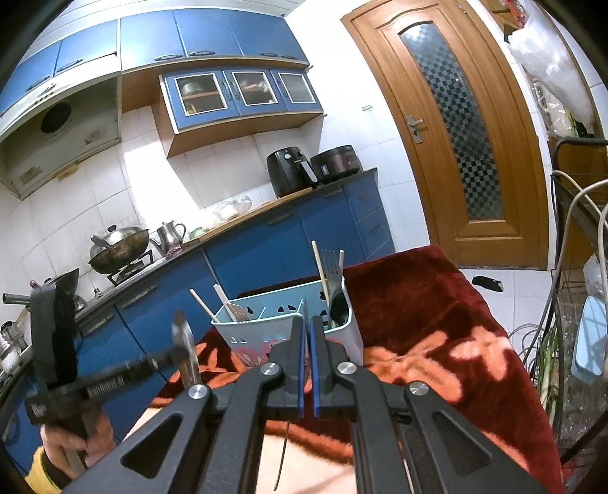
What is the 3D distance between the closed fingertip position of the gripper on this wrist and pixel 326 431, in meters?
0.16

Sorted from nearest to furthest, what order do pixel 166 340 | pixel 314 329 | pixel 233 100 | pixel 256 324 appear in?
1. pixel 314 329
2. pixel 256 324
3. pixel 166 340
4. pixel 233 100

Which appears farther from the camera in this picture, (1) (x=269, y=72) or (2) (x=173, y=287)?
(1) (x=269, y=72)

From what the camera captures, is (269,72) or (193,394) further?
(269,72)

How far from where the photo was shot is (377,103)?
1.19 meters

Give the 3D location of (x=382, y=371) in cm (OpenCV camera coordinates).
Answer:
(9.4, 13.1, 25.2)

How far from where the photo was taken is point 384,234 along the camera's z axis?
1552mm

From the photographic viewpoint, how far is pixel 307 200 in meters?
1.09

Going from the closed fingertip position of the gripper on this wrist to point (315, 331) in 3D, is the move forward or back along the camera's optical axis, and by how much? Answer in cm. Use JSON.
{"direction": "back", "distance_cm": 2.1}

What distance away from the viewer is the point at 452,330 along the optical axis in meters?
0.27

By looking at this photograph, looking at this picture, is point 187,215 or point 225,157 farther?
point 225,157

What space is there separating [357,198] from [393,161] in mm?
373

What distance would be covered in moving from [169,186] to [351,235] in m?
1.08

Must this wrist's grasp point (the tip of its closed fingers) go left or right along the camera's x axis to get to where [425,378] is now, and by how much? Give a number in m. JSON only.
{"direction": "right", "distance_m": 0.133}

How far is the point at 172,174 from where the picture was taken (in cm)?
110.3

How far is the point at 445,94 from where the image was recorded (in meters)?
0.87

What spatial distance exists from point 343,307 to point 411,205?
1368mm

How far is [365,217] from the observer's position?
140.4cm

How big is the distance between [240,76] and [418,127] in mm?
1100

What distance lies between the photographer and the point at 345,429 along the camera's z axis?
0.637 feet

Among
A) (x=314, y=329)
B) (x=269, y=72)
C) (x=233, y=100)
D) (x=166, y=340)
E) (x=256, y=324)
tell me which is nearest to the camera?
(x=314, y=329)

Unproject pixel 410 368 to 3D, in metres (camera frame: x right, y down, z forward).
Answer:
(0.125, 0.124, 0.236)

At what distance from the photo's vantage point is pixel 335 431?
0.20 m

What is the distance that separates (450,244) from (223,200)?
1472 millimetres

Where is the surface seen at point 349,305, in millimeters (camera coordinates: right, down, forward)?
(55, 52, 285)

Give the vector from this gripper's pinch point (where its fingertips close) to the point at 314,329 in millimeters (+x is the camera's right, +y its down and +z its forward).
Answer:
(4, -5, -19)

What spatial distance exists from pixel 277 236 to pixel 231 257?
0.23m
